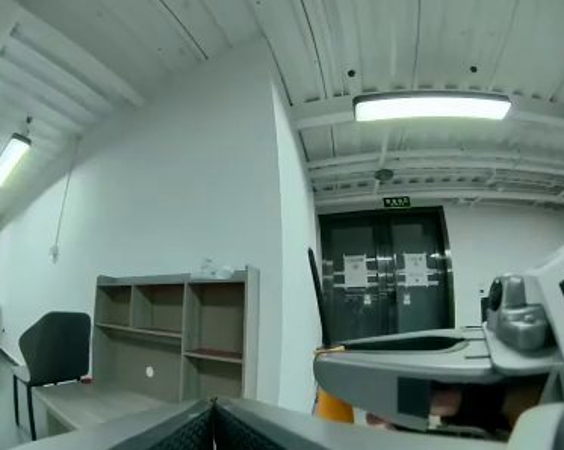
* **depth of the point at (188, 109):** 1300 mm.
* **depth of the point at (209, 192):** 1039 mm.
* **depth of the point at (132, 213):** 1144 mm.
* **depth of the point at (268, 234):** 901 mm.
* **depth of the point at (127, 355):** 834 mm.
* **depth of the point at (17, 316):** 1256 mm.
